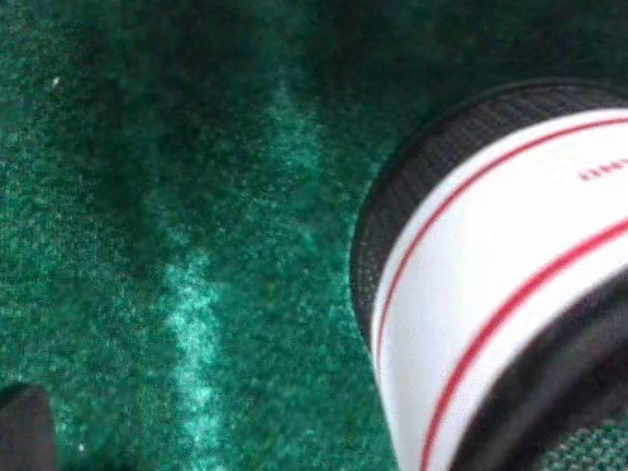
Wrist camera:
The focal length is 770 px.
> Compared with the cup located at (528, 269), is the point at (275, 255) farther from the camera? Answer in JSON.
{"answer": true}
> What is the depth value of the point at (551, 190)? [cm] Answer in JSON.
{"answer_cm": 10.1}
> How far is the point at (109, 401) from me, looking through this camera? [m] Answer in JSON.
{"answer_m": 0.169}
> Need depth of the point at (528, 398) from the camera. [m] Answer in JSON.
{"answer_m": 0.076}
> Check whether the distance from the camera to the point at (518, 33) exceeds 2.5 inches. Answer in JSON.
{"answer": true}
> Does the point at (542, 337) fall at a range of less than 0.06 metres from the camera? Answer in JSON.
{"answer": false}
